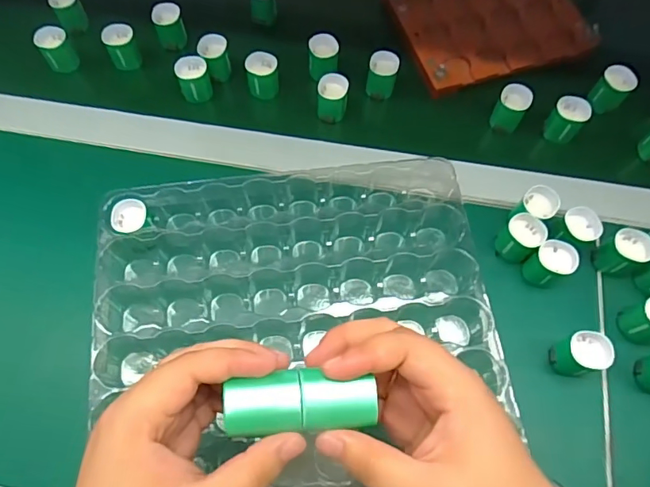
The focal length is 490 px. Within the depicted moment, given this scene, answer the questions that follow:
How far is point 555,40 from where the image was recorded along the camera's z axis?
52.7cm

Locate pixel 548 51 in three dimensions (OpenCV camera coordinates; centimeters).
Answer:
(23.1, -19.9, 51.6)

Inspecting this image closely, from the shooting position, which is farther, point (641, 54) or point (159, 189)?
point (641, 54)

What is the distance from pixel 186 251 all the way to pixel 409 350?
9.68 inches

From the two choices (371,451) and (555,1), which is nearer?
(371,451)

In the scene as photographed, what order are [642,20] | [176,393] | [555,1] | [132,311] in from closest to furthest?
[176,393], [132,311], [555,1], [642,20]

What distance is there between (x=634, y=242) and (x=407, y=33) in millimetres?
302

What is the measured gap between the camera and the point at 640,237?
0.404 m

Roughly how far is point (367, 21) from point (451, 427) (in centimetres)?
47.3

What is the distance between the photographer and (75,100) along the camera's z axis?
535mm

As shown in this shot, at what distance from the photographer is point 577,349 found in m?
0.364

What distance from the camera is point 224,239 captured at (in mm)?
409

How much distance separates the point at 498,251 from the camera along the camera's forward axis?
16.99 inches

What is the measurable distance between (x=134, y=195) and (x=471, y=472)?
0.321 meters

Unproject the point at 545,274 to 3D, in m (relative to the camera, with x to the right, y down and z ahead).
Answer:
(0.176, 0.025, 0.396)

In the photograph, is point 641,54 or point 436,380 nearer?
point 436,380

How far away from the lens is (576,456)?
14.37 inches

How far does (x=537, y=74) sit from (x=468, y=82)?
0.238 ft

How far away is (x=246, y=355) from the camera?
0.226 meters

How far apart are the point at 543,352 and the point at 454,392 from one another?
0.687 ft

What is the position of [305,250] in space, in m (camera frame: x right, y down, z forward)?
(-0.018, 0.006, 0.432)

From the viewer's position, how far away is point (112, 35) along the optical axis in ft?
1.605

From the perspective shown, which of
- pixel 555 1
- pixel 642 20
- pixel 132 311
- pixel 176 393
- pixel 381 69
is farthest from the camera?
pixel 642 20
